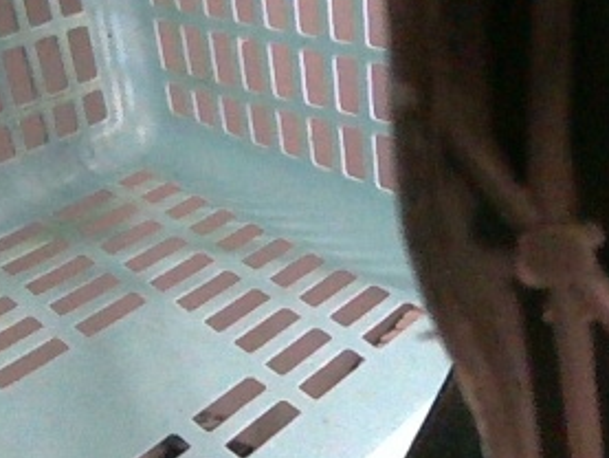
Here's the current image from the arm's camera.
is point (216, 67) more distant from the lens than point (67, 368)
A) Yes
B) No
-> A
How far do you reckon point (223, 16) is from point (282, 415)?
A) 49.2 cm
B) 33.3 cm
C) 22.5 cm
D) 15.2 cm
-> D
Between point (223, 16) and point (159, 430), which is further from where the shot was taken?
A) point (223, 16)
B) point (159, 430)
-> A
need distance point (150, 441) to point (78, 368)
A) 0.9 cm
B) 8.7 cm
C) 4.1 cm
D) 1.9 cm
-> C
